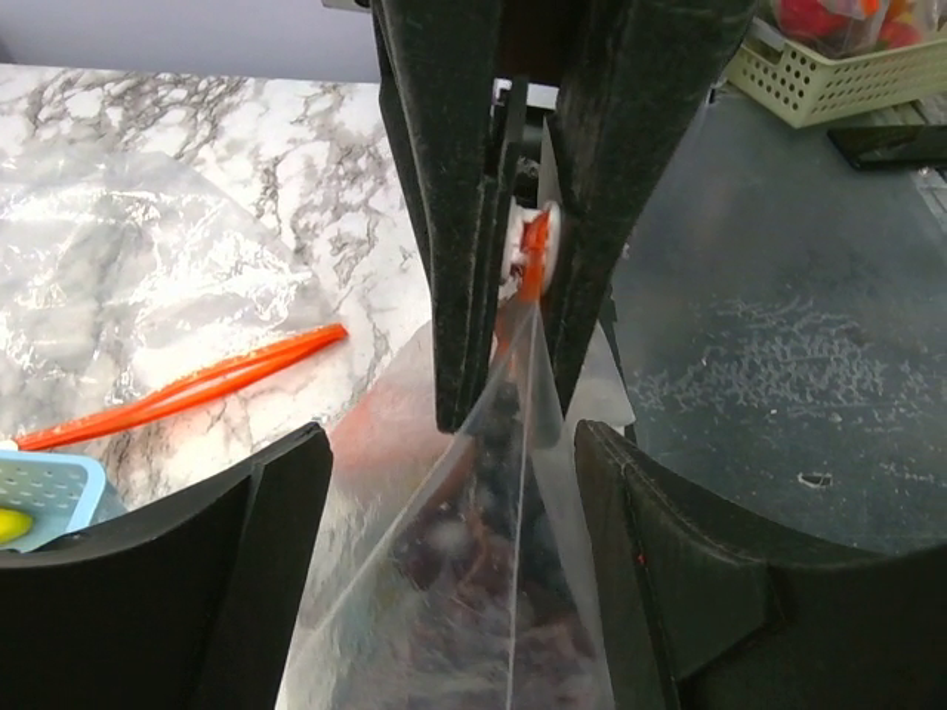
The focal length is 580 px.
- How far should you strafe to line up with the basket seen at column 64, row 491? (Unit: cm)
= left 24.6
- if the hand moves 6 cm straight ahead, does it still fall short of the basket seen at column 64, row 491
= yes
